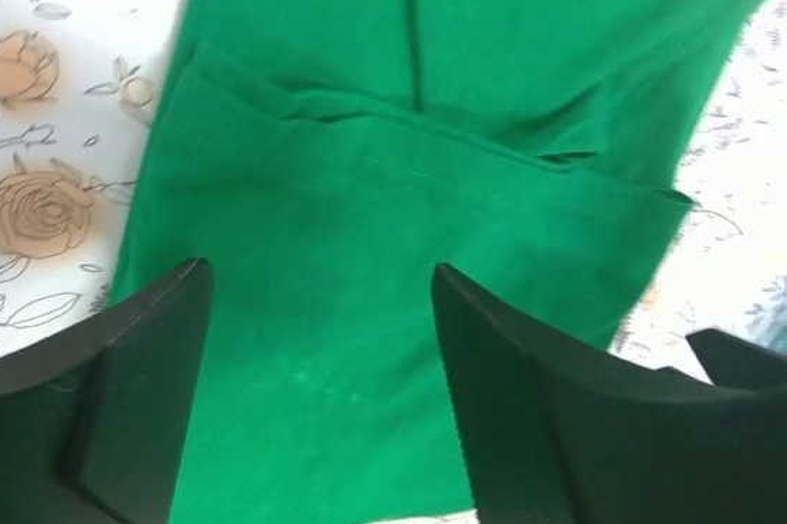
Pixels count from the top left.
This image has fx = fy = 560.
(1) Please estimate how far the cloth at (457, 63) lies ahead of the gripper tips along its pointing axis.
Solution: 2.8 inches more.
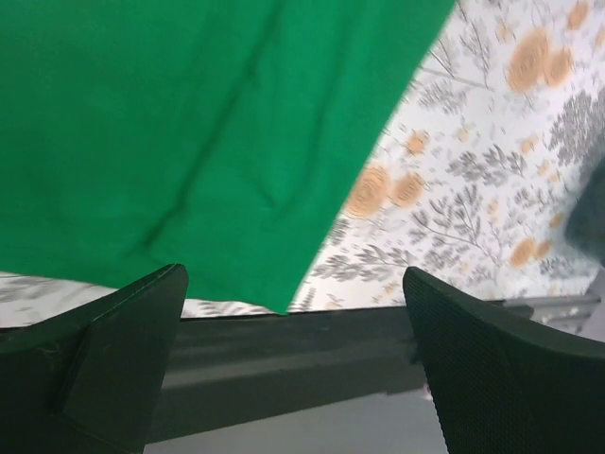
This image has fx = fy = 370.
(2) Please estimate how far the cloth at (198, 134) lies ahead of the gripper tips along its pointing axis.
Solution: 3.6 inches more.
